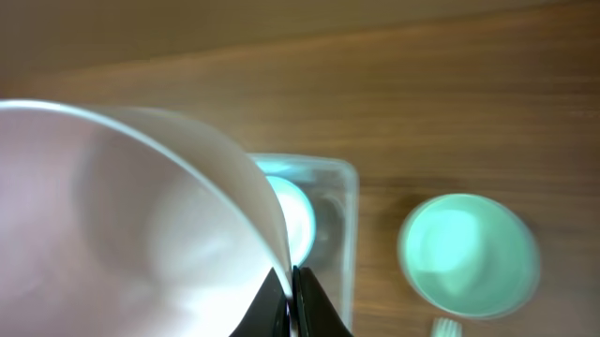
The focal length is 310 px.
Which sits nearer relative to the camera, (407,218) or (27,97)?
(407,218)

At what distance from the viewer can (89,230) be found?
5.24 inches

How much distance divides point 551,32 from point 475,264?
1.012 ft

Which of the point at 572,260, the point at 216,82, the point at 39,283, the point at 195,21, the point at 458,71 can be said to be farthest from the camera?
the point at 216,82

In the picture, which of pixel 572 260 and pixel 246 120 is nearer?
pixel 572 260

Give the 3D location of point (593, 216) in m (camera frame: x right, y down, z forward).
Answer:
(0.319, 0.053, 0.324)

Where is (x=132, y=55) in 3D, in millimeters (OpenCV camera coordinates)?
(-292, -198, 535)

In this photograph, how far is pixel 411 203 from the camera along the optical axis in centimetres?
37.3

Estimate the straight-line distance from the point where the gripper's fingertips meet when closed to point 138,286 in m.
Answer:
0.09

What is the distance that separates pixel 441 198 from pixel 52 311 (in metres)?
0.36

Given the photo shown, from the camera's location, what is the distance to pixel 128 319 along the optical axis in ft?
0.42

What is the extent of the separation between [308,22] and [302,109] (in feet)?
0.42

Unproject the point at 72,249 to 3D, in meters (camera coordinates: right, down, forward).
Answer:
(-0.096, 0.035, 0.129)

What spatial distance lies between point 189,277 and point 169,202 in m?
0.04

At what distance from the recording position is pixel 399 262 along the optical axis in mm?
359

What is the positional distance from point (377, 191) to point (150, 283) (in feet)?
0.98

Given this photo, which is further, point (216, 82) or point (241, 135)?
point (216, 82)

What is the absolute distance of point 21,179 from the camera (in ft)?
0.37

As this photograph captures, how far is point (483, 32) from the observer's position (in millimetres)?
402

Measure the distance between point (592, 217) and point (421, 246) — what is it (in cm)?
17.8

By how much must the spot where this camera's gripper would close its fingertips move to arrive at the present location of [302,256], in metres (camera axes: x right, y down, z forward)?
(0.006, 0.072, 0.271)

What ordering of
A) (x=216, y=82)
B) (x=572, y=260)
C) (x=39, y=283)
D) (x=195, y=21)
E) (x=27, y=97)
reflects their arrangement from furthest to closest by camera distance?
1. (x=27, y=97)
2. (x=216, y=82)
3. (x=195, y=21)
4. (x=572, y=260)
5. (x=39, y=283)

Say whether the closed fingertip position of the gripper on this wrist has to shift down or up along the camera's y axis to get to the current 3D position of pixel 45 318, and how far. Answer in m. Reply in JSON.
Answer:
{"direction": "down", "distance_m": 0.024}

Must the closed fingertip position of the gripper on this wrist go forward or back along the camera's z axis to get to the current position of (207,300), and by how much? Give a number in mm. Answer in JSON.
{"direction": "forward", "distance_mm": 42}

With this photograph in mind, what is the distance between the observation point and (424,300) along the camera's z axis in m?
0.34

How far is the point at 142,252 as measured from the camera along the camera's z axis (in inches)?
5.58

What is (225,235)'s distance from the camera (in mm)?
142
